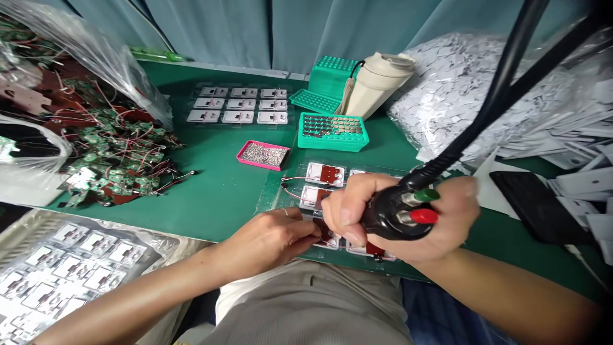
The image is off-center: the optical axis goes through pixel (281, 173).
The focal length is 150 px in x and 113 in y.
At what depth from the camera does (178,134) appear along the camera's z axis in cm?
33.0

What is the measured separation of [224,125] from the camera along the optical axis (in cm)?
34.4

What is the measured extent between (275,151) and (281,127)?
0.09 meters

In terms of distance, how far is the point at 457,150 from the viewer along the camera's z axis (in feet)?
0.25

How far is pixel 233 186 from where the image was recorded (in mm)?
275

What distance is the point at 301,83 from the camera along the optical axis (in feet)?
1.53

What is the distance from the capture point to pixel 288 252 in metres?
0.17

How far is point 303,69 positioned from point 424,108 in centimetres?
40.8

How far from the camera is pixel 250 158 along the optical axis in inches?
11.75

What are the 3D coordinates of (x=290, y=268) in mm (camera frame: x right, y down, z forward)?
(19, 263, 315)

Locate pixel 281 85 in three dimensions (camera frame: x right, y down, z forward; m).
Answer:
(-0.001, -0.351, 0.452)

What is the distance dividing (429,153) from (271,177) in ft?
1.11

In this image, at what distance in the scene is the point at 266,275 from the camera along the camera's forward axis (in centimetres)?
31.2

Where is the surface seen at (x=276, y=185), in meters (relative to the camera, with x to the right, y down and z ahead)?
(-0.009, 0.030, 0.276)

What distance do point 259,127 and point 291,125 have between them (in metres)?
0.07

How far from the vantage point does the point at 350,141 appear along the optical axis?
29.2 centimetres
